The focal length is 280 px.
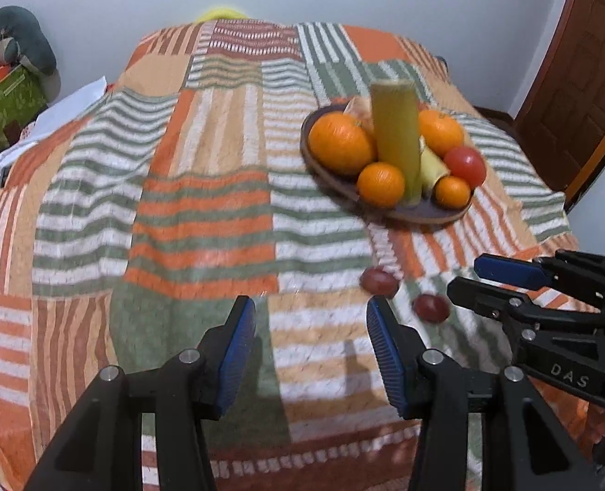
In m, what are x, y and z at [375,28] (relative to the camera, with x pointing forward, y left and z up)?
(1.079, -0.360, 1.085)

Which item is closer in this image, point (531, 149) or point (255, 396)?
point (255, 396)

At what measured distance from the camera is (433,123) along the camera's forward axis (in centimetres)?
26.0

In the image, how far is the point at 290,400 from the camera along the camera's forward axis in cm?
14.4

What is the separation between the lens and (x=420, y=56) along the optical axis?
18.51 inches

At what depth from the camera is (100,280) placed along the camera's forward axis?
171mm

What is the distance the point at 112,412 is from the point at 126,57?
149.0cm

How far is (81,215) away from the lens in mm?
192

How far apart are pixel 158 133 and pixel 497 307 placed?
0.333 m

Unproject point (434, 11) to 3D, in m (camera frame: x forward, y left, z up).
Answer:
(0.988, -0.691, 1.228)

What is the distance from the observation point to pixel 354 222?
0.756ft

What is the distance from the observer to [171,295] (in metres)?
0.174

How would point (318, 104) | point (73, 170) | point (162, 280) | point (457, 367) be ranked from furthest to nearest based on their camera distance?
point (318, 104) > point (73, 170) > point (162, 280) > point (457, 367)

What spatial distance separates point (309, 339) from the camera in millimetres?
171

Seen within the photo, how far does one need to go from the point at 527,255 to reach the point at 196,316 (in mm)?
320

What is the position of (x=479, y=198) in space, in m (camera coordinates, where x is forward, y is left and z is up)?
(0.274, -0.201, 0.052)

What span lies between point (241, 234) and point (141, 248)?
7.8 centimetres

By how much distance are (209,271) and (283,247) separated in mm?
56

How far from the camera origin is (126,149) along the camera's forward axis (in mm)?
241

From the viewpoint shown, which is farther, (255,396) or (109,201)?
(109,201)

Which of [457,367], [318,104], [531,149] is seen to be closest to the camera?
[457,367]

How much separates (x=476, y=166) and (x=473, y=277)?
0.362 feet

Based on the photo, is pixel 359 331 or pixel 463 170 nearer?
pixel 359 331
